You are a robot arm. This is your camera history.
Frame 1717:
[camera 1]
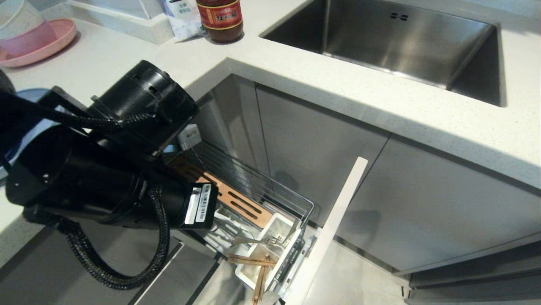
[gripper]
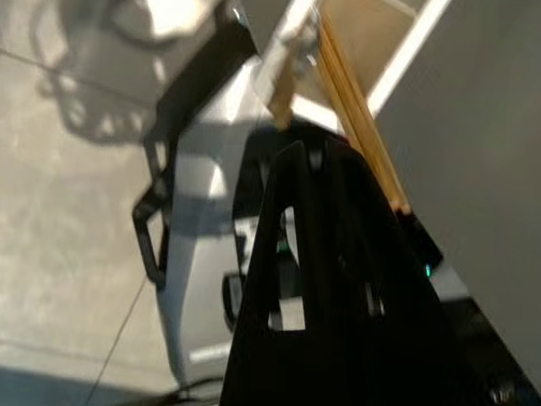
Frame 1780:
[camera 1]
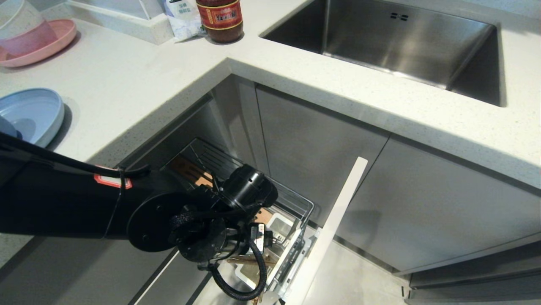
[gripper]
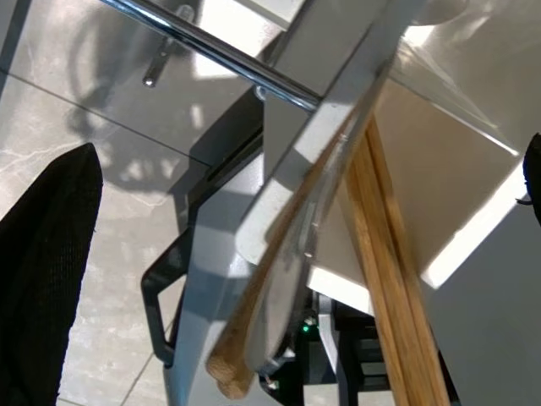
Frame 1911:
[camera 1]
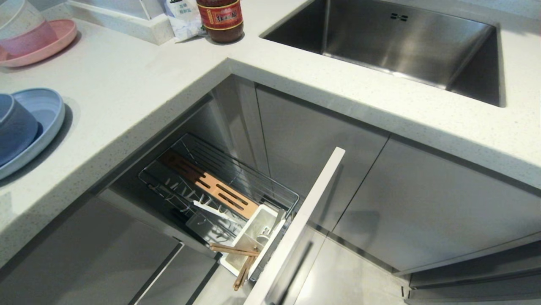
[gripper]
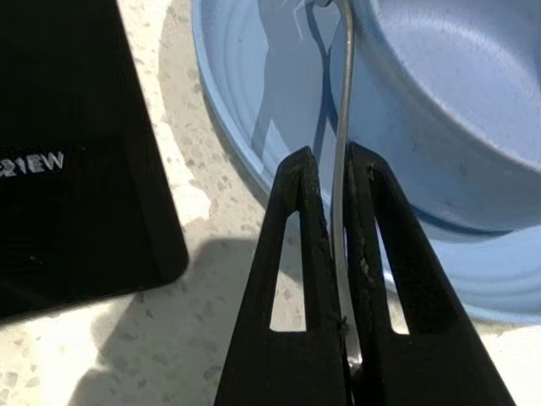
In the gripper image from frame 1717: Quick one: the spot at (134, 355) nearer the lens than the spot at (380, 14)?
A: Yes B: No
B
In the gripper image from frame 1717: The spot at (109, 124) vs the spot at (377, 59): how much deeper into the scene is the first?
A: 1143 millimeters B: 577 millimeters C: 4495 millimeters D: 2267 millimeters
B
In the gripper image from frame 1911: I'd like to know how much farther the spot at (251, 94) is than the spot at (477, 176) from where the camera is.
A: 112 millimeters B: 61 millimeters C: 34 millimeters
C
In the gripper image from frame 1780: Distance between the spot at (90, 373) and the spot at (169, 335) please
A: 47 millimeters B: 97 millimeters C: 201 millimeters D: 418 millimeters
D
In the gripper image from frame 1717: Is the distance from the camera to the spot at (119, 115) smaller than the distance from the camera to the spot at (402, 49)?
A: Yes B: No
B
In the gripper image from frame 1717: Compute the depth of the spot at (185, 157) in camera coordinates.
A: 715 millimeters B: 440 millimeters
A
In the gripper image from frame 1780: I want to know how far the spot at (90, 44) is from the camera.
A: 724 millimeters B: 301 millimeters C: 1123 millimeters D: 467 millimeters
A
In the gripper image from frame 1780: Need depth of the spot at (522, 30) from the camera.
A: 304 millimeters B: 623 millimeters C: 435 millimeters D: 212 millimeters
D
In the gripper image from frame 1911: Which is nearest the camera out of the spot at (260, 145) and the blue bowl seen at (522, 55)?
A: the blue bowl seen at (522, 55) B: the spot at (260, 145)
B
